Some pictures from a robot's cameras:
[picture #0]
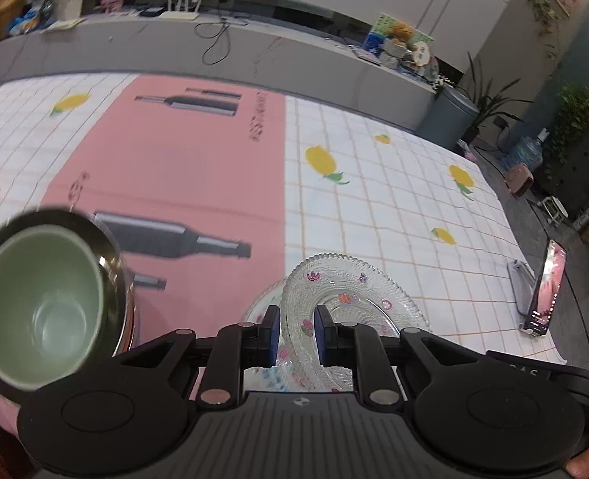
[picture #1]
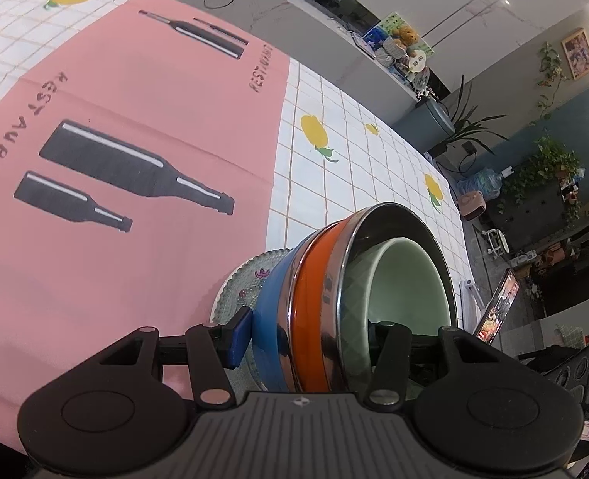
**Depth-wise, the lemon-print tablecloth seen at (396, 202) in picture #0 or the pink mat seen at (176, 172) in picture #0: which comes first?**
the pink mat

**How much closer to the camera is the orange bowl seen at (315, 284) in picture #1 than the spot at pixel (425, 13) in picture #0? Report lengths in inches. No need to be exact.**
43 inches

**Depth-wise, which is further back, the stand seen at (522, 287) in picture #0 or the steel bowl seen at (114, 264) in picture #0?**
the stand

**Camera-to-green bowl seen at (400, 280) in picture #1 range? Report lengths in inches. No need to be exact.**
7 inches

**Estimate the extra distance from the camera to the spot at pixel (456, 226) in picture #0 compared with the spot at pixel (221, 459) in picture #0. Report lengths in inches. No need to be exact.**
16 inches

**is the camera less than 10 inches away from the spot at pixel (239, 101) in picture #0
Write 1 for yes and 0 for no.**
0

